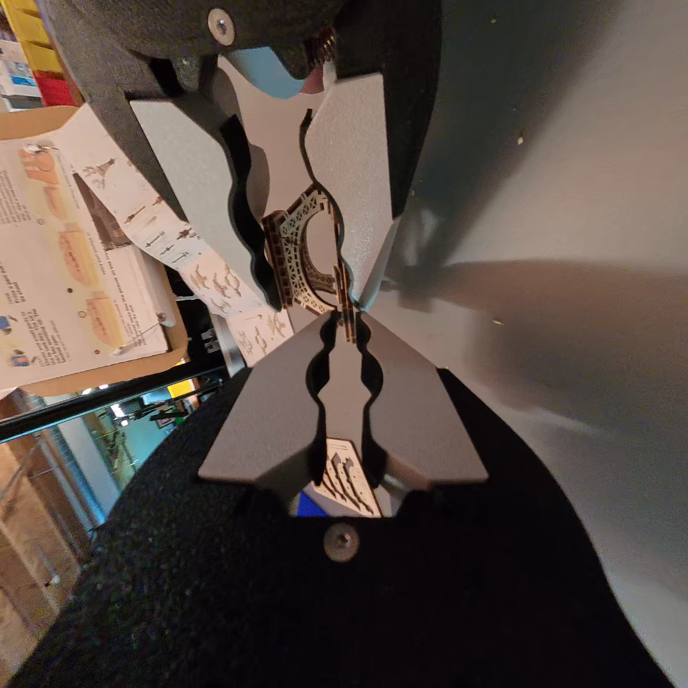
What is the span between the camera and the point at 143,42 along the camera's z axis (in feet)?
0.230

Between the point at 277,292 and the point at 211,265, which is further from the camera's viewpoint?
the point at 211,265

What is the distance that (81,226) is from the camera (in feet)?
1.212

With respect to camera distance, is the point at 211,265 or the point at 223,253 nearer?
the point at 223,253

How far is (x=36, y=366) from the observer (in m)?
0.397

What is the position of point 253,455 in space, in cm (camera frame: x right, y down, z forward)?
(-2.2, 2.6, 6.9)

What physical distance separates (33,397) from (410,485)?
704.6 centimetres

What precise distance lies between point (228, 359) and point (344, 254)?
582 mm

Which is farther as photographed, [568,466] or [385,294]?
[385,294]

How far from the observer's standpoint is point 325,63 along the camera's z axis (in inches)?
3.26

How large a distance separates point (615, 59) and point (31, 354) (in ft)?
1.967

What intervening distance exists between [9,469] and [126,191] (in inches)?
278.92

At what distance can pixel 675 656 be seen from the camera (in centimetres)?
12.1

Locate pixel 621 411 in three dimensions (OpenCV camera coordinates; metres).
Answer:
(0.106, 0.026, 0.110)

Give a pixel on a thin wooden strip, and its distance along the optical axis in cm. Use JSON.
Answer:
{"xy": [348, 316], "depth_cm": 14.6}

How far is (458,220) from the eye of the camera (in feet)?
0.448

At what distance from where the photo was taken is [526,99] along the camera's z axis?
0.103 m

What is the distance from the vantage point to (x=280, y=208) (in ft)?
0.859
